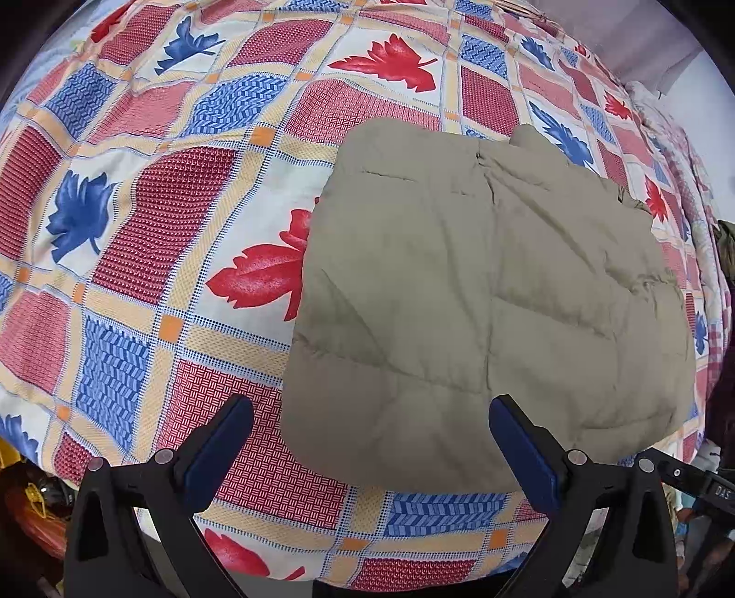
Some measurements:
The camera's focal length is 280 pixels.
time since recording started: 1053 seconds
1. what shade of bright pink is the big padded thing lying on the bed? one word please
khaki
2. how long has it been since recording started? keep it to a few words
1053 seconds
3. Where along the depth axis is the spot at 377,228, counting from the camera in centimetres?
16 centimeters
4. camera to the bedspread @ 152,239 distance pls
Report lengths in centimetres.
18 centimeters
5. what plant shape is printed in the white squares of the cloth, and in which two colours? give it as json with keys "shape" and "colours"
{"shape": "leaf", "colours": ["red", "blue"]}
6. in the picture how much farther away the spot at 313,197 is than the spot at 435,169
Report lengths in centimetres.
3 centimeters
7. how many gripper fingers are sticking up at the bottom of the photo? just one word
two
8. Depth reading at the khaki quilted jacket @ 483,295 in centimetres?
15 centimeters
